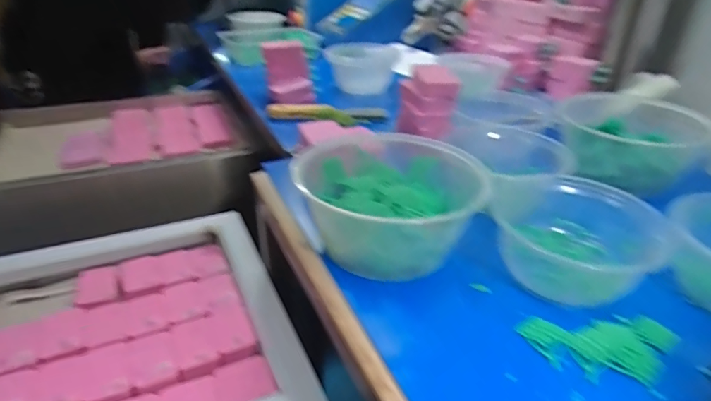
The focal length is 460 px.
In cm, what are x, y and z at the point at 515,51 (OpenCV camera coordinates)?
(31.5, -29.3, 90.7)

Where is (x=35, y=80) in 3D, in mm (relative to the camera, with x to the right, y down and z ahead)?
(-757, -285, 1089)

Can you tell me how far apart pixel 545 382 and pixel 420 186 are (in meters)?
0.199

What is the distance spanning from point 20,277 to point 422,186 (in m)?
0.567

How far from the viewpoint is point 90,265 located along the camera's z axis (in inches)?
25.80

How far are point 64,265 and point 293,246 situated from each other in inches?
16.19

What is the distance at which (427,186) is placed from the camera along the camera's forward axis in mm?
429

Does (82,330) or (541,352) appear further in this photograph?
(82,330)

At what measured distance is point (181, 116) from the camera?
1.056m

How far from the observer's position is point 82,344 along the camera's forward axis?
0.530m

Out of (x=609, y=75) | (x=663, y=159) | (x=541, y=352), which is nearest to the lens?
(x=541, y=352)

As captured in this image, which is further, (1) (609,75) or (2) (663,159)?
(1) (609,75)

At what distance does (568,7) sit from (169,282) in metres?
0.826

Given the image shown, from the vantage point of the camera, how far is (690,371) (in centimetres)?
30.9

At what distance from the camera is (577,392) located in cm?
29.5

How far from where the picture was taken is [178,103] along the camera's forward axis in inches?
42.09

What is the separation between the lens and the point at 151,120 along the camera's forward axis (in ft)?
3.485

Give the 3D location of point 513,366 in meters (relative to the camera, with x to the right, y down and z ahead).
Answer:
(0.107, 0.113, 0.313)

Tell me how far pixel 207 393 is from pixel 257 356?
0.065 metres

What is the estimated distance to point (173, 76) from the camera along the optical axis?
1.339m

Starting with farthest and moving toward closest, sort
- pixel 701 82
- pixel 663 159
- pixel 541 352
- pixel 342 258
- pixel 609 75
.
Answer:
pixel 609 75 → pixel 701 82 → pixel 663 159 → pixel 342 258 → pixel 541 352

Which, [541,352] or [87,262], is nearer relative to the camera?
[541,352]

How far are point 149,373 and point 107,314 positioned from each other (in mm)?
123
